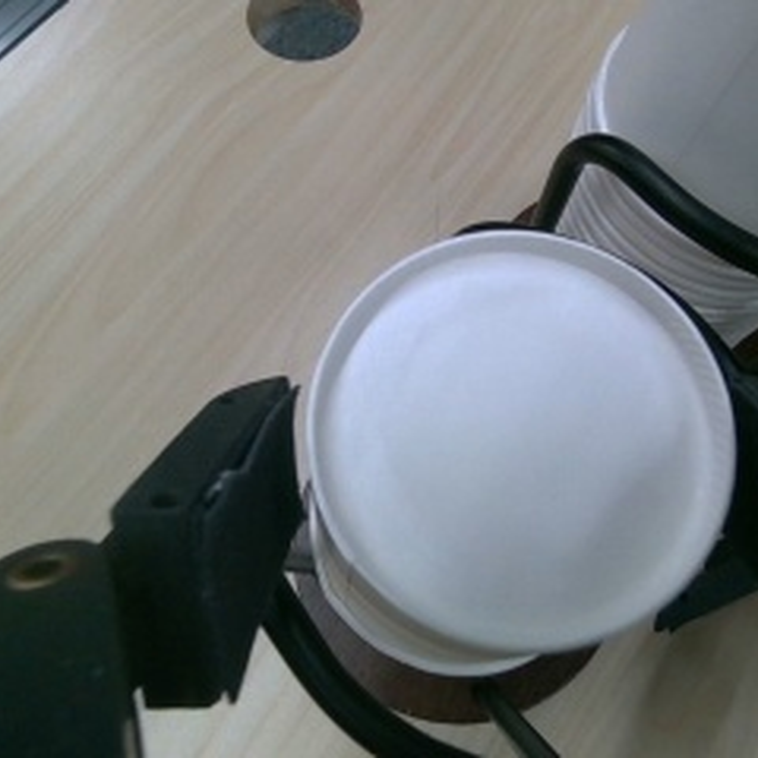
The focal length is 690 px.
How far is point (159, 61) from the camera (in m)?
0.29
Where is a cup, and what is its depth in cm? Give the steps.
Location: (522, 424)
Opposite edges: (506, 231), (534, 656)
Size in pixels = √((534 − 506)² + (656 − 231)²) = 426 px
Actual size ≈ 5.4 cm
Depth = focal length × actual size ÷ size in pixels = 690 × 5.4 ÷ 426 = 8.7 cm
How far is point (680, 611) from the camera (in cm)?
17.1
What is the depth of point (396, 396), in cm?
8.2
